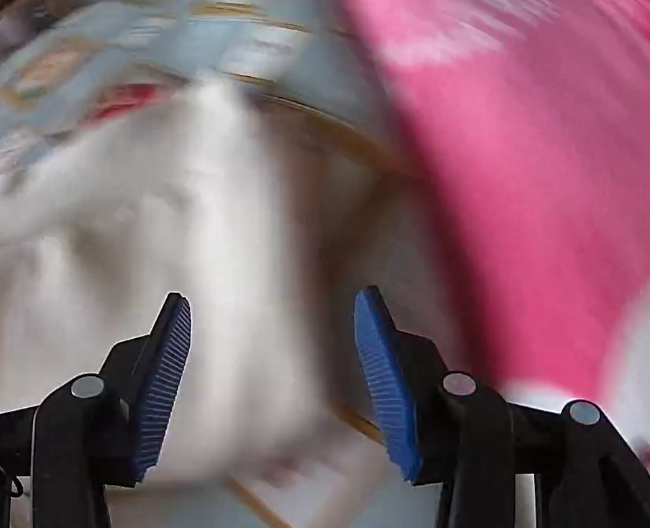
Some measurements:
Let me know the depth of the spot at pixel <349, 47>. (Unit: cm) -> approx. 31.2 cm
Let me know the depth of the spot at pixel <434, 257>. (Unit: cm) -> approx. 23.1 cm
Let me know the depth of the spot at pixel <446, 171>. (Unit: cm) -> approx. 26.4 cm
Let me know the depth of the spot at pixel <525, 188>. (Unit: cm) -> approx. 21.9 cm
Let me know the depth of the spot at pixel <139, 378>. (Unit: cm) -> approx. 8.1 cm
